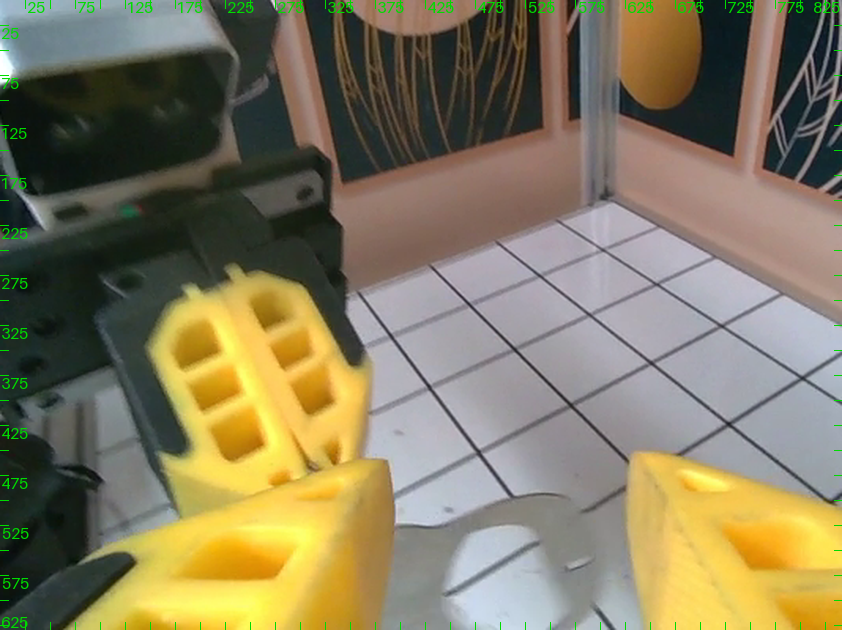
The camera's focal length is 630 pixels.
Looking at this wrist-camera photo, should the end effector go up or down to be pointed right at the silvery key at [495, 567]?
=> down
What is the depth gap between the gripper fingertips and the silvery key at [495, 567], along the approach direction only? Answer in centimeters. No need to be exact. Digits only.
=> 24
